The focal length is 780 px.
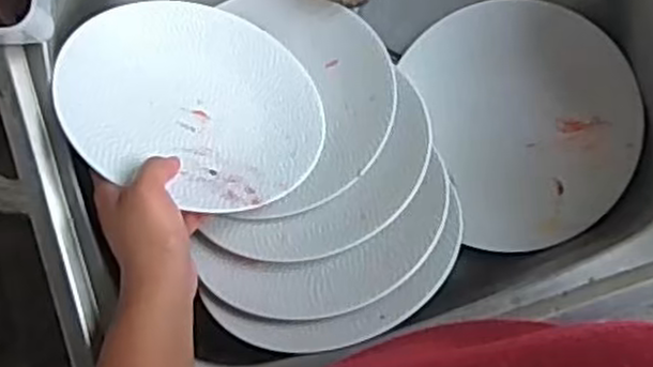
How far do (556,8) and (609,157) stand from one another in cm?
13.1

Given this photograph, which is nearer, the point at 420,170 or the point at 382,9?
the point at 420,170

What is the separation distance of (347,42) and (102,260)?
10.34 inches

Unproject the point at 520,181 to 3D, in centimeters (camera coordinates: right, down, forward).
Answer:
(15.8, -0.2, 63.3)

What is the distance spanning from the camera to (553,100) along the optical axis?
0.637 m

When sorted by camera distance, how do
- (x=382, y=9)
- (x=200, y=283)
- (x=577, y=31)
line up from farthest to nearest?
(x=382, y=9), (x=577, y=31), (x=200, y=283)

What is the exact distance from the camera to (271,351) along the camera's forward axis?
1.791ft

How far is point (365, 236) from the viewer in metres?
0.575

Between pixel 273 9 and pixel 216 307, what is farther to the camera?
pixel 273 9

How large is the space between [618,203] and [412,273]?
0.177 metres

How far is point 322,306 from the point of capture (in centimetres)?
55.0

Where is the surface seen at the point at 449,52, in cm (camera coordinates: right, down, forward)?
(10.4, -11.1, 66.3)

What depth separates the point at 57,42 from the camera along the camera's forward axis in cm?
59.2

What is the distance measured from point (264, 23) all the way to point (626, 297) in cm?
35.8

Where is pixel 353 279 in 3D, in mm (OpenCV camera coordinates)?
(19, 68, 558)

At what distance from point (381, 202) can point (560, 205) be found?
147 mm

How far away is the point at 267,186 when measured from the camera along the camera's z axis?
57.0 centimetres

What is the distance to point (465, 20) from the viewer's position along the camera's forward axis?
65.9cm

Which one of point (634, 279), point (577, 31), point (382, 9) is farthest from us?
point (382, 9)

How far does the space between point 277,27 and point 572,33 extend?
0.242 meters

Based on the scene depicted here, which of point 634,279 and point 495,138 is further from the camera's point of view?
point 495,138

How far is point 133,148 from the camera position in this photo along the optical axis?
563 millimetres

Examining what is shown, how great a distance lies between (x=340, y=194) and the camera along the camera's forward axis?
59.5 cm
